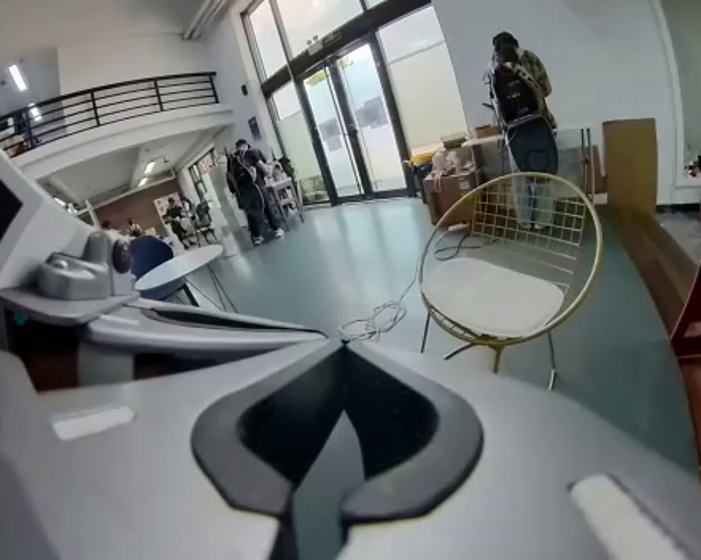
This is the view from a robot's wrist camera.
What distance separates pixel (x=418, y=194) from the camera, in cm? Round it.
around 316 cm
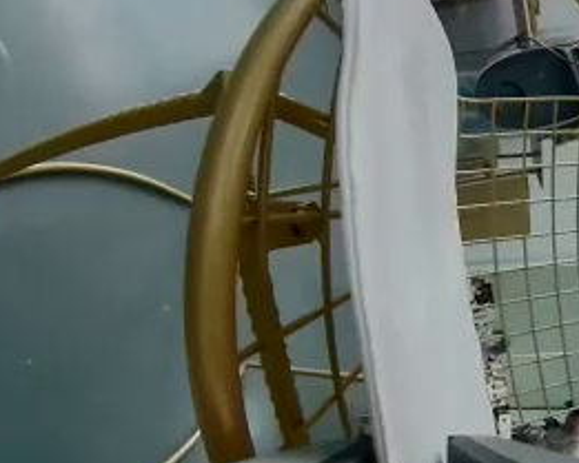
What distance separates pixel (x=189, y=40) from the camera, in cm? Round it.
around 65 cm
